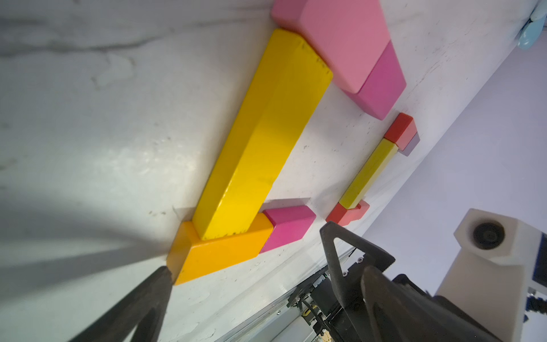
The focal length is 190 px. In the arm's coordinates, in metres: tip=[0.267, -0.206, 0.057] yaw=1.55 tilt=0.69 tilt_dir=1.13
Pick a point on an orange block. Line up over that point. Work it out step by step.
Orange block: pixel (225, 251)
Spot straight below the gripper: (241, 236)
Gap right in the image ≈ -0.011 m
Gap up in the image ≈ -0.004 m
Image right, in the arm's axes = (cos(yaw), sin(yaw)) = (cos(1.55), sin(1.55)) = (0.021, 1.000)
Image up, in the arm's axes = (-sin(yaw), cos(yaw)) = (-1.000, 0.021)
Move = gap right * image right + gap up * image up = -0.011 * (0.021, 1.000) + (-0.004) * (-1.000, 0.021) = (0.004, -0.011) m
Goal = tip + move = (0.267, -0.206) + (0.004, -0.011) = (0.271, -0.217) m
Length of the move = sqrt(0.004^2 + (-0.011)^2) = 0.012 m
Lined up already (within 0.02 m)? 0.012 < 0.02, so yes
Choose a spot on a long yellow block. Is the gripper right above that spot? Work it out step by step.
Long yellow block: pixel (260, 133)
Spot straight below the gripper: (241, 236)
Gap right in the image ≈ 0.015 m
Gap up in the image ≈ 0.059 m
Image right, in the arm's axes = (cos(yaw), sin(yaw)) = (cos(1.55), sin(1.55)) = (0.021, 1.000)
Image up, in the arm's axes = (-sin(yaw), cos(yaw)) = (-1.000, 0.021)
Move = gap right * image right + gap up * image up = 0.015 * (0.021, 1.000) + 0.059 * (-1.000, 0.021) = (-0.059, 0.016) m
Goal = tip + move = (0.267, -0.206) + (-0.059, 0.016) = (0.208, -0.190) m
Length of the move = sqrt((-0.059)^2 + 0.016^2) = 0.061 m
Lined up (within 0.02 m)? 0.061 >= 0.02, so no
